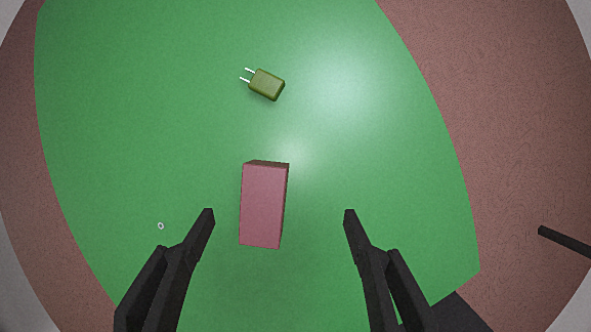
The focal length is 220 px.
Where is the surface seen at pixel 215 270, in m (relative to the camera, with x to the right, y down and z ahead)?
(-0.114, 0.147, 0.282)

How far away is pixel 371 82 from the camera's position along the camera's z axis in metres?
0.25

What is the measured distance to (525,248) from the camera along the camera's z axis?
3.467 ft

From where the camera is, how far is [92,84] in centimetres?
25.7

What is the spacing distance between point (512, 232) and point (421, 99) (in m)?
1.73

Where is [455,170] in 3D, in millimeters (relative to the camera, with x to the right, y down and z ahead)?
(226, 5, 261)

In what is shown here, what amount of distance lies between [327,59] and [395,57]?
92 mm

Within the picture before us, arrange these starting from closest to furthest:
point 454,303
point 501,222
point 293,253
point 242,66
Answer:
point 242,66
point 293,253
point 454,303
point 501,222

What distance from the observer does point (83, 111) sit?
0.26 m

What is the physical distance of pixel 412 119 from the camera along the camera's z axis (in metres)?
0.26

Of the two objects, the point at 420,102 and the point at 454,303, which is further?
the point at 454,303

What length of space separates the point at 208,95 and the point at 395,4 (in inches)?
48.59

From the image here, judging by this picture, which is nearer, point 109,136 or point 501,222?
point 109,136

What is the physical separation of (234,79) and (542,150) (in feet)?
6.97

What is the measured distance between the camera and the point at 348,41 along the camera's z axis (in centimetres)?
24.8

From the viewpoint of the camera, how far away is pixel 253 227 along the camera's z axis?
21.5 cm

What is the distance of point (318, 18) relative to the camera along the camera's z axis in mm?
245
